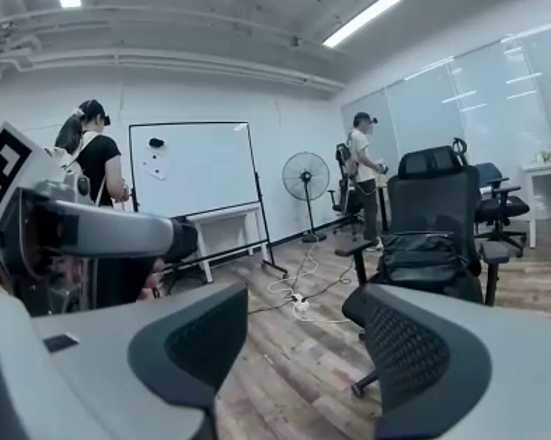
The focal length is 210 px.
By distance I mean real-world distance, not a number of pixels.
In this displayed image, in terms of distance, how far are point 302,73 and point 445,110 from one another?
2.397 metres

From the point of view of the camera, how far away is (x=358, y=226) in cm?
351.9

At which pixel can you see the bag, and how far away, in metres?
(422,254), 0.766 metres

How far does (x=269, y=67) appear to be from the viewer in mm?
2752

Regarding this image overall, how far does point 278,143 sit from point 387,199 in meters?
2.147

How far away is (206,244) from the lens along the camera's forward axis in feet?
9.451

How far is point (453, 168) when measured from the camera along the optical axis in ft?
2.827

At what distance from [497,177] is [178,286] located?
4.022 meters

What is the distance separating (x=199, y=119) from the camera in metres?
2.848

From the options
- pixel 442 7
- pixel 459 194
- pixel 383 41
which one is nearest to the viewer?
pixel 459 194

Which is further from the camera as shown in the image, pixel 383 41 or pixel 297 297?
pixel 383 41

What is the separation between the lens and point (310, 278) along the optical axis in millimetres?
2129

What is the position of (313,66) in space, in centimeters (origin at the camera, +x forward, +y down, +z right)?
(345.5, -303.3, 69.1)

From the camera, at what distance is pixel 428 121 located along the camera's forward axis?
2.445m

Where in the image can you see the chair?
(433, 196)

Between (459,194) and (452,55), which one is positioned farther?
(452,55)

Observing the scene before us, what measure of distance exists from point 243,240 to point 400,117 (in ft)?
10.545

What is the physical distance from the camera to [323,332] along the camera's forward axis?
1.303 metres

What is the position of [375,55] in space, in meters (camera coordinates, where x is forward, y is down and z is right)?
(2.774, -2.900, 1.728)
